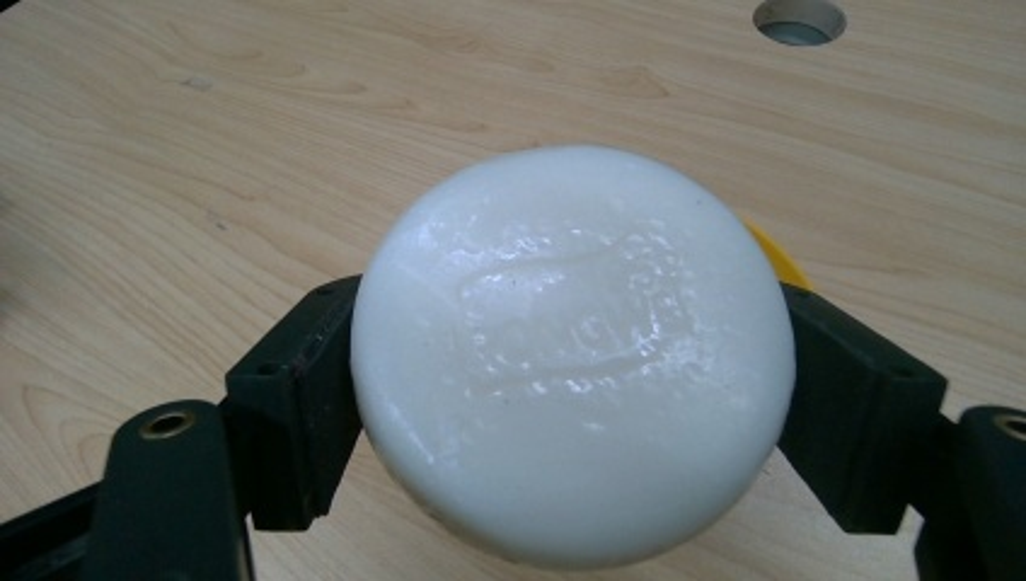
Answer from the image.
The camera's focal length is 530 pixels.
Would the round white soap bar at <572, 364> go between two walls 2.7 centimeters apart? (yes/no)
no

